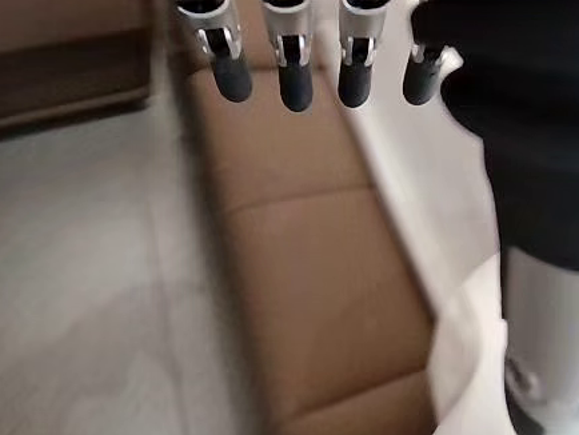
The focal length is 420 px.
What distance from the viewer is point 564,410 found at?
84 millimetres

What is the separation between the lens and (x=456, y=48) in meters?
0.06

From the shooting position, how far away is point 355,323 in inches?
19.12

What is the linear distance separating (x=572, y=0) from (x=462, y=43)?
1.4 cm

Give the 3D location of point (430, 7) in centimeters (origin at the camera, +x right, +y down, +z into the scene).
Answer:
(2.1, -3.1, 6.1)

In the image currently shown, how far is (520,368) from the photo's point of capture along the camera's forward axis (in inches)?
3.45

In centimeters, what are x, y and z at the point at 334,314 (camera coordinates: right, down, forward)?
(5.2, 11.2, 48.8)

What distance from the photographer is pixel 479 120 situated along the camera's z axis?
0.206 feet

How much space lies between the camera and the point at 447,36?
0.06 meters

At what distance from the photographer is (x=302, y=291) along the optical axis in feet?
1.63

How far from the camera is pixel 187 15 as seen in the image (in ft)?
0.37

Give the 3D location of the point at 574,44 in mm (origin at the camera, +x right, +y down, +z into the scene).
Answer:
(34, -20, 48)

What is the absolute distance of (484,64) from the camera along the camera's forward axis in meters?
0.06

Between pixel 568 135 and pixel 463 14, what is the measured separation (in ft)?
0.07

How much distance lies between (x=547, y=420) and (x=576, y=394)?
0.041 ft

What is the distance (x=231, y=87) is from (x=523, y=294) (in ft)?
0.41
